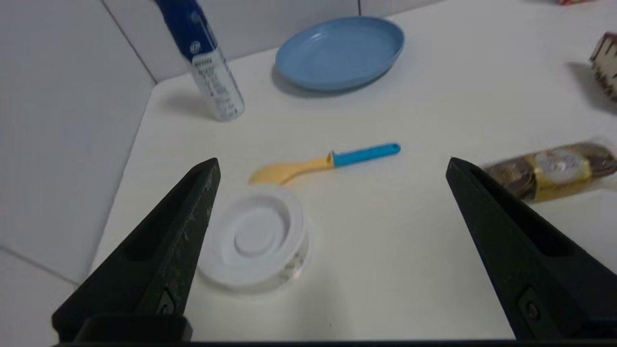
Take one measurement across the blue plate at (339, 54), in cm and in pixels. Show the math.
True size ≈ 19.0 cm
Edge pixels: (276, 67), (404, 41)
Size in pixels = √((404 - 276)² + (67 - 41)²) = 131 px
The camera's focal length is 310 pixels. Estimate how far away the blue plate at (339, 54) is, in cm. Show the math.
Depth = focal length · true size / size in pixels = 310 · 19.0 / 131 = 45.0 cm
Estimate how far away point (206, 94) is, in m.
0.411
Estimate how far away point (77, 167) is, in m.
0.348
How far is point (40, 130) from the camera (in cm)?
31.2
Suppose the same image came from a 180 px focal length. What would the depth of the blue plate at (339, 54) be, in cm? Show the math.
Depth = focal length · true size / size in pixels = 180 · 19.0 / 131 = 26.1 cm
